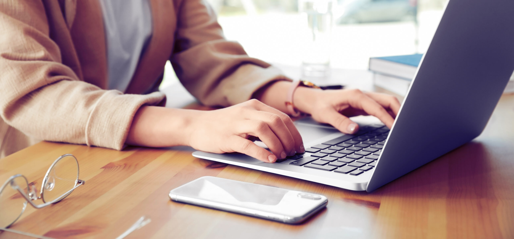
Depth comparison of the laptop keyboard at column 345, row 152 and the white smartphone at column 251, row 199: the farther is the laptop keyboard.
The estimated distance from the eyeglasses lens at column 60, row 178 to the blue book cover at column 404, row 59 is 59.9cm.
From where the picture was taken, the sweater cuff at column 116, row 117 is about 55.8cm away.
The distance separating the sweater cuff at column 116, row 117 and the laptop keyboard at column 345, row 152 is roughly 25.5cm.
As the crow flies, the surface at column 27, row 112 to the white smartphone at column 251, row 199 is 30.8cm.
